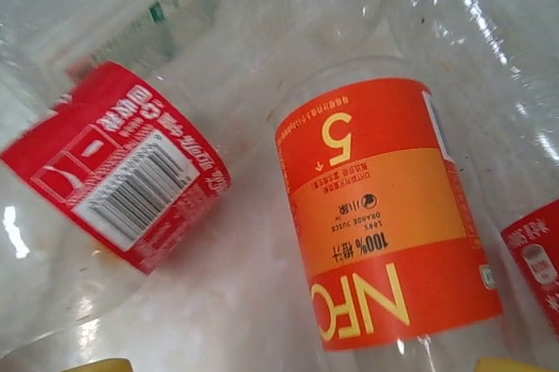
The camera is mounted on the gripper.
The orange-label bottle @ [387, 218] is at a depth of 0.11 m.
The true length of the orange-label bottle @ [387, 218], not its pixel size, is 0.07 m.
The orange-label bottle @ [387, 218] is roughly 0.05 m across.
